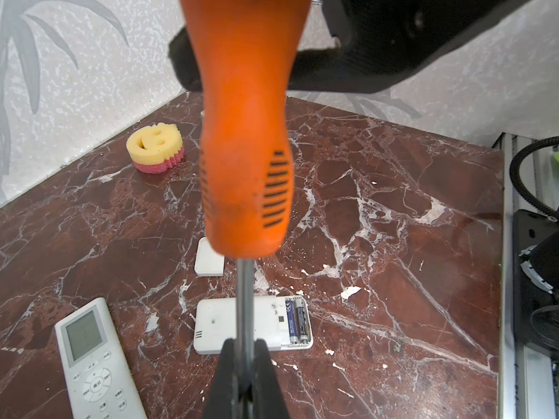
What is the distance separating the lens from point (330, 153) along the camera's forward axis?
506mm

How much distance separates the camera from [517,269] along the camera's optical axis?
13.90 inches

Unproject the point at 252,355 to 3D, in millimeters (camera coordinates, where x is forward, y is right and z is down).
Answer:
(78, -9, 42)

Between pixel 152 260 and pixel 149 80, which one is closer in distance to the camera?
pixel 152 260

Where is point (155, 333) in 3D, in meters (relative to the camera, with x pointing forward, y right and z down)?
(0.279, -0.146, 0.135)

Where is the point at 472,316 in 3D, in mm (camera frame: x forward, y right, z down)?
(319, 217, 114)

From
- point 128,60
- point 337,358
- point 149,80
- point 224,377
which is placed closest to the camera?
point 224,377

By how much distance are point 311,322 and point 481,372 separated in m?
0.171

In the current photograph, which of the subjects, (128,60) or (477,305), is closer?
(477,305)

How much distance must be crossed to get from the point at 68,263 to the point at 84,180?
17.5 centimetres

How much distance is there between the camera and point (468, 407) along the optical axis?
262 mm

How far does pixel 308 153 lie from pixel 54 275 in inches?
17.87

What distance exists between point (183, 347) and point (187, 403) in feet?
0.163

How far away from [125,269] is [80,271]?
6.3cm

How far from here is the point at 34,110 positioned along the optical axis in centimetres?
41.8

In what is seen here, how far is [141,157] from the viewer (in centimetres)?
42.8

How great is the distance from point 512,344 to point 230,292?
1.019 ft

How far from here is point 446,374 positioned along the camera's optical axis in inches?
10.97

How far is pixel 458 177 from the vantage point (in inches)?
18.64

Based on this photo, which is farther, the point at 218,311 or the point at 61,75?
the point at 61,75

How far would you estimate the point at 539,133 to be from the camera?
1.763ft

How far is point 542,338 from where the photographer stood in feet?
0.971

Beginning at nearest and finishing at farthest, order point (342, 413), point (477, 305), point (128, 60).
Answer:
point (342, 413), point (477, 305), point (128, 60)
